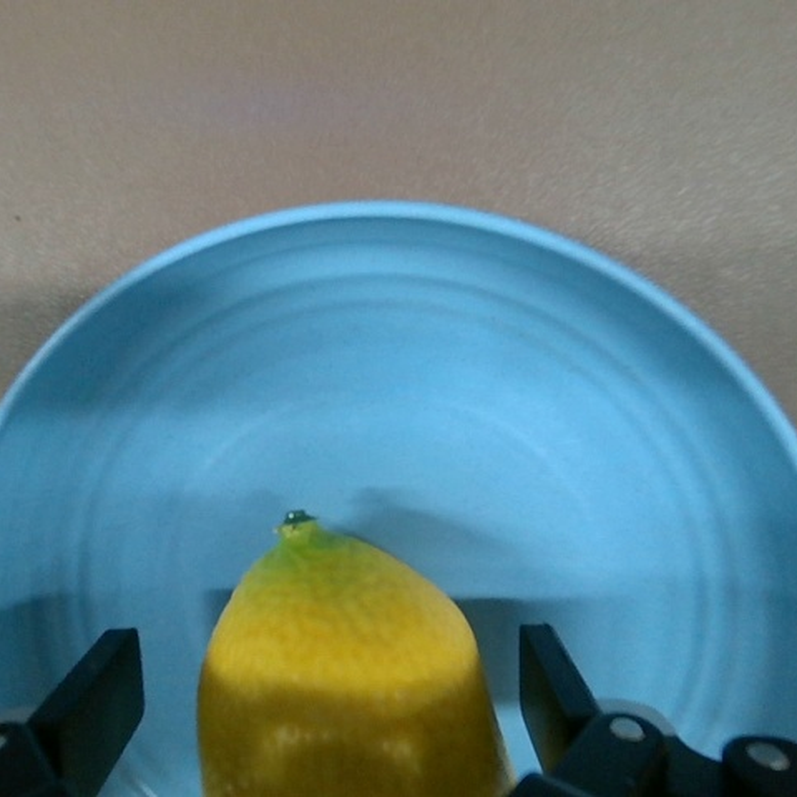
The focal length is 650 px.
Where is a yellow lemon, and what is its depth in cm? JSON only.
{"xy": [337, 664], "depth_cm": 11.3}
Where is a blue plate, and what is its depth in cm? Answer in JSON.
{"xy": [503, 415], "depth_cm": 15.0}
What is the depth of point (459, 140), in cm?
14.6
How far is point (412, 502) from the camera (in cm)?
15.6
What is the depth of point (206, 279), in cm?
13.8
